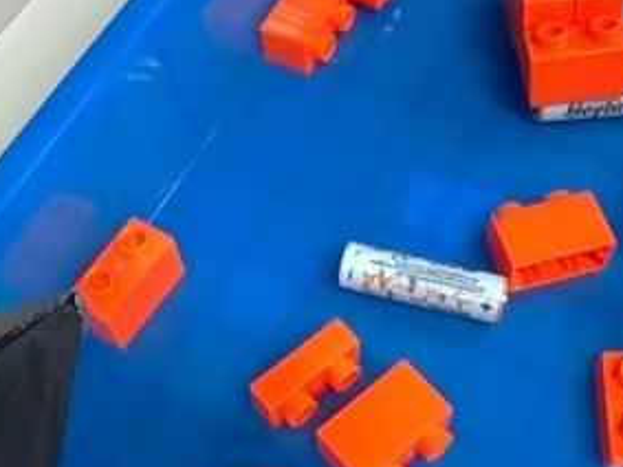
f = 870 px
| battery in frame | true |
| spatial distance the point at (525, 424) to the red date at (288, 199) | red date not found |
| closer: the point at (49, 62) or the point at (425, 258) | the point at (425, 258) |
